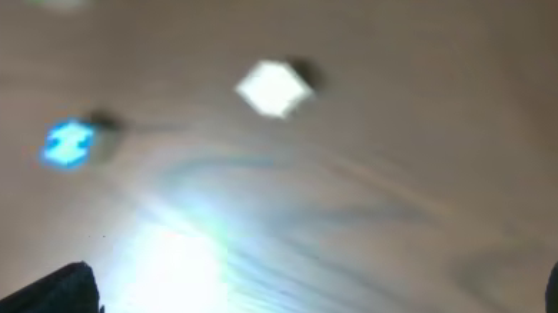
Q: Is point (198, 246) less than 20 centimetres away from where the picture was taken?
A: No.
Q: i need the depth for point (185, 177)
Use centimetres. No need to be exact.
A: 37
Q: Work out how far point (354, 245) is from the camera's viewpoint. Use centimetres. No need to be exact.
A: 34
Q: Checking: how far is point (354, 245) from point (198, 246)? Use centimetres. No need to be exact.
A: 12
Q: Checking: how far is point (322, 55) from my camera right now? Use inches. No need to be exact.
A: 14
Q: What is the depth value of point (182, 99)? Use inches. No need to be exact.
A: 15
